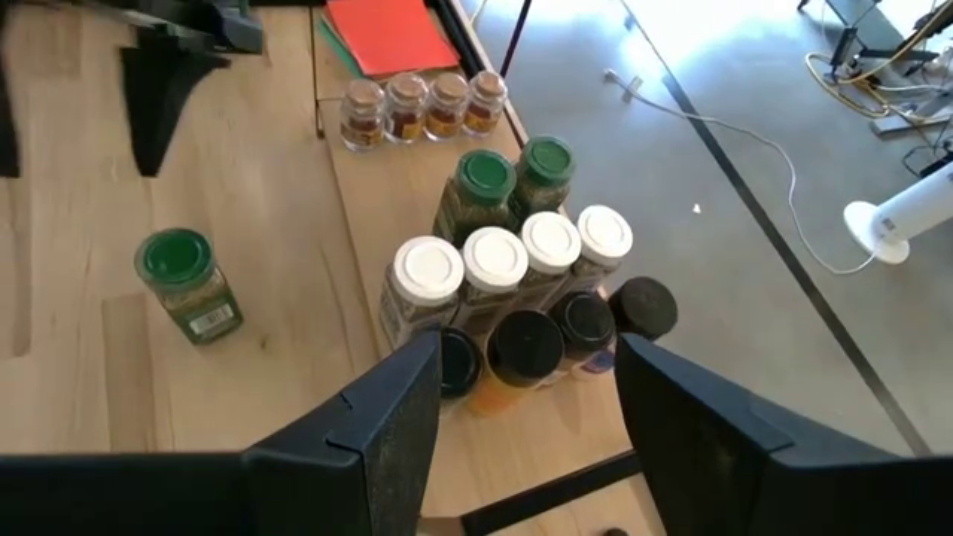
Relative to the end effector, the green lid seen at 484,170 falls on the left.
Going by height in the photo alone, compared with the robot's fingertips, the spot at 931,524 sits lower.
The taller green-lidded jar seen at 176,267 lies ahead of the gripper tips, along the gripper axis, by 7.5 in.
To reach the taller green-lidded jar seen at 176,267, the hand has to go left.
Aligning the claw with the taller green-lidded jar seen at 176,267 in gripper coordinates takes 8.2 in to the left and 2.0 in down.
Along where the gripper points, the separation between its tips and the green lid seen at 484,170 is 10.2 in.
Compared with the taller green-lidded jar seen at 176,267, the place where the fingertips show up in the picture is lower.
